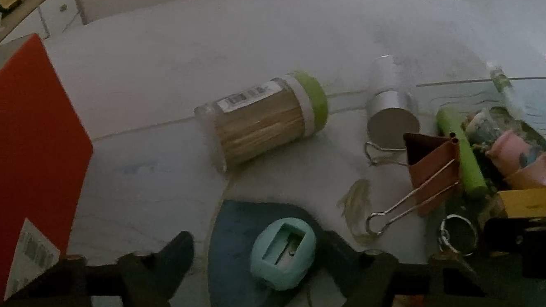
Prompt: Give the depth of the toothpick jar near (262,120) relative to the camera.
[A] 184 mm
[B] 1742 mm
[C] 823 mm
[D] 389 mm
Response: A

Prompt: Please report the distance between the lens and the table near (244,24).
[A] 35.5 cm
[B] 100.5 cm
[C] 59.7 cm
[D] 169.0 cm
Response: A

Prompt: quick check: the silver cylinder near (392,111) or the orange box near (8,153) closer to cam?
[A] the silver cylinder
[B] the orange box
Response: B

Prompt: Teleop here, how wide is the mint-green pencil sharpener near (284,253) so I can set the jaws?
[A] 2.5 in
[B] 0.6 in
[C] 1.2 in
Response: C

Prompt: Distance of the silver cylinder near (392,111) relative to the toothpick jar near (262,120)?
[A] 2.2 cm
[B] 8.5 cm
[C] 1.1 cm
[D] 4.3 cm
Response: B

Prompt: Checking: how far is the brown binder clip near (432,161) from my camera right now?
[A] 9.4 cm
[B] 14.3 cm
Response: B

